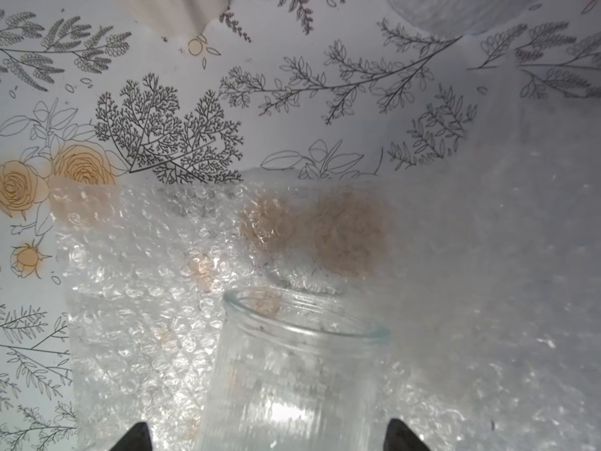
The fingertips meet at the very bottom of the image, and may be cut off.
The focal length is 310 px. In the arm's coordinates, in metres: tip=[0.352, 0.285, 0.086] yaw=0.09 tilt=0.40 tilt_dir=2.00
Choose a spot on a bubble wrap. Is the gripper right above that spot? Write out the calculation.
Bubble wrap: at (532, 294)
Where the gripper would land: (284, 353)
Error right in the image ~ 0.117 m
Error up in the image ~ 0.033 m
Image right, in the arm's axes = (cos(yaw), sin(yaw)) = (cos(0.09), sin(0.09)) = (0.996, 0.090)
Image up, in the arm's axes = (-sin(yaw), cos(yaw)) = (-0.090, 0.996)
Move = error right * image right + error up * image up = 0.117 * (0.996, 0.090) + 0.033 * (-0.090, 0.996) = (0.114, 0.043) m
New position = tip + move = (0.352, 0.285) + (0.114, 0.043) = (0.466, 0.328) m
Distance to move = sqrt(0.114**2 + 0.043**2) = 0.122 m
Lined up (within 0.02 m)? 0.122 >= 0.02, so no
